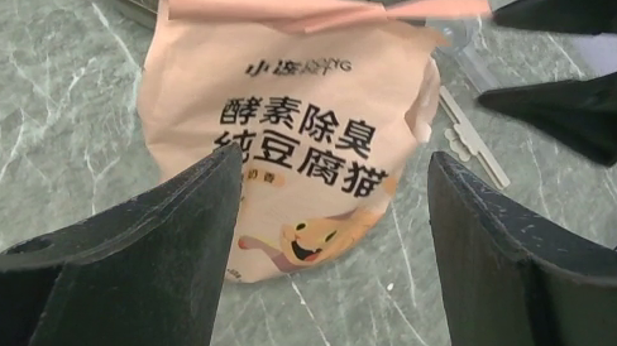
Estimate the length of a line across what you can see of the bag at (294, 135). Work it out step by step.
Actual size ≈ 17.4 cm
Endpoints: (143, 130), (426, 140)
Size in pixels = √((426 - 143)² + (140 - 130)²) = 283 px
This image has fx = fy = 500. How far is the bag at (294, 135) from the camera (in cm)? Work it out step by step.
Depth = focal length · actual size / size in pixels = 500 · 17.4 / 283 = 30.7 cm
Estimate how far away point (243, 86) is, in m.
0.282
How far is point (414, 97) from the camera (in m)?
0.320
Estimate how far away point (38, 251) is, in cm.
7.2
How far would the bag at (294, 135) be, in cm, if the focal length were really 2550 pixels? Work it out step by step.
Depth = focal length · actual size / size in pixels = 2550 · 17.4 / 283 = 156.8 cm
